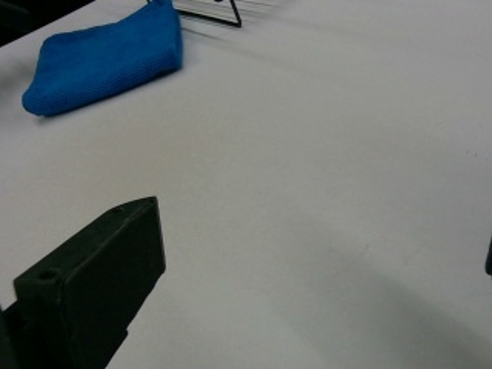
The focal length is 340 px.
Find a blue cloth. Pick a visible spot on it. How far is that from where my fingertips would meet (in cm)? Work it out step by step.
Where the fingertips would meet: pixel (319, 203), depth ≈ 11.2 cm
Blue cloth: pixel (97, 60), depth ≈ 33.5 cm
Ahead = object depth - fingertip depth = 33.5 - 11.2 = 22.3 cm
Right of the fingertips ≈ -20.6 cm
Down from the fingertips ≈ -13.1 cm
Straight-line distance = sqrt(ahead^2 + right^2 + down^2) = sqrt(22.3^2 + (-20.6)^2 + (-13.1)^2) = 33.1 cm
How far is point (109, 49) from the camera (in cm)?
34.3
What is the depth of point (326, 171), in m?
0.19
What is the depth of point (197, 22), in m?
0.38
